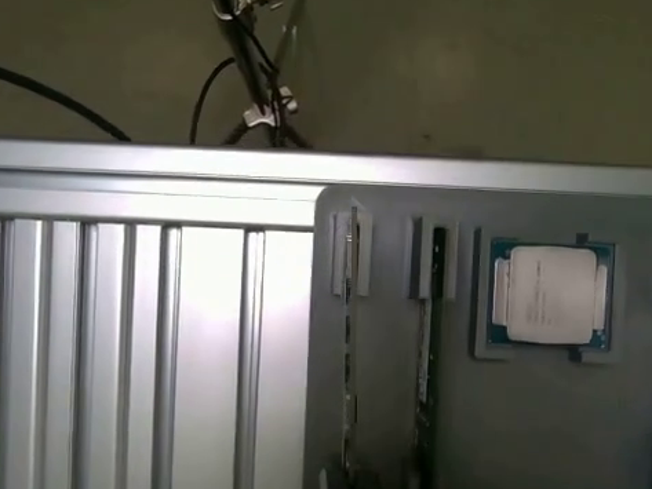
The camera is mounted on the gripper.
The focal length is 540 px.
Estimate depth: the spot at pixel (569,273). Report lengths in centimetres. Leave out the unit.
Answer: 24
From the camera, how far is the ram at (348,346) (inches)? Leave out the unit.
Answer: 10
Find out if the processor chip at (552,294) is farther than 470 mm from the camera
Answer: No
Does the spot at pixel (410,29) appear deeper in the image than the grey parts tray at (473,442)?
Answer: Yes
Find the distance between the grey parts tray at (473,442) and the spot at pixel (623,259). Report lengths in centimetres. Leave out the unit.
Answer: 11
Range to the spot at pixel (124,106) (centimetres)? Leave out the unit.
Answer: 112
